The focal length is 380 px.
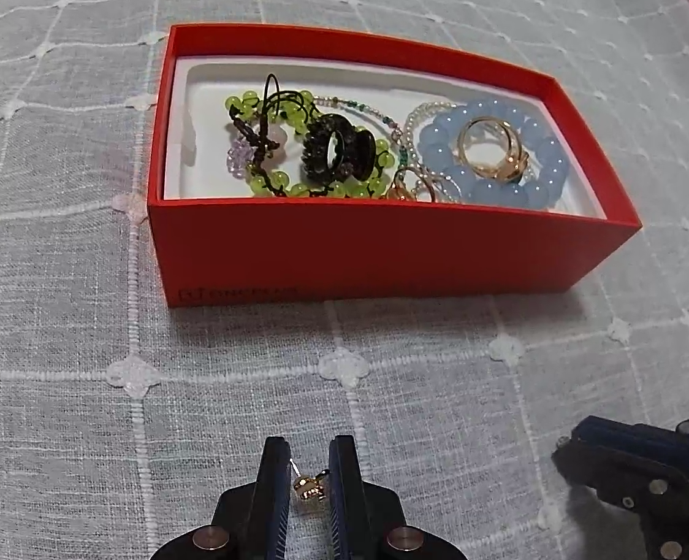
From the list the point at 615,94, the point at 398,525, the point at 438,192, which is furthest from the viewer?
the point at 615,94

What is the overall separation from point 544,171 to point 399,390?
0.112 metres

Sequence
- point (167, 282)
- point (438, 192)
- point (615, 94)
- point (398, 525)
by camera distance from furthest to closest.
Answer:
1. point (615, 94)
2. point (438, 192)
3. point (167, 282)
4. point (398, 525)

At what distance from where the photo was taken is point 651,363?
19.2 cm

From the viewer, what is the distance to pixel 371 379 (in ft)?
0.511

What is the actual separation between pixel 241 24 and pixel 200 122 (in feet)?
0.152

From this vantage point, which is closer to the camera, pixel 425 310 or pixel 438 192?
pixel 438 192

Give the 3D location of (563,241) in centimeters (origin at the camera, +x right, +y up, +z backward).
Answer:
(8.3, 1.6, -15.5)

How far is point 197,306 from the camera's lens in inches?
6.01

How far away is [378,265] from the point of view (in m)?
0.151

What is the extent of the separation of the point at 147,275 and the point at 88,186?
0.177 ft

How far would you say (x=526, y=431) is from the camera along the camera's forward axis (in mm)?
160

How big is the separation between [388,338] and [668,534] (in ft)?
0.411

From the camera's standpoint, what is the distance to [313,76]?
0.555 ft

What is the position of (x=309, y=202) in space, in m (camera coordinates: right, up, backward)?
(-0.009, 0.020, -0.116)

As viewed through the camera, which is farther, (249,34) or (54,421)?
(249,34)

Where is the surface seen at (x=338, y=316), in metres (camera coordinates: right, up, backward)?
(-0.002, -0.013, -0.165)

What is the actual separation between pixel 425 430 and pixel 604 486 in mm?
73

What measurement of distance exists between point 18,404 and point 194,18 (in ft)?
0.829

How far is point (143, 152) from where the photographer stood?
0.182 m

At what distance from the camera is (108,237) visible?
15.6 cm

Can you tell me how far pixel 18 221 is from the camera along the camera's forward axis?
0.150 metres

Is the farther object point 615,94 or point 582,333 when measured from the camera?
point 615,94
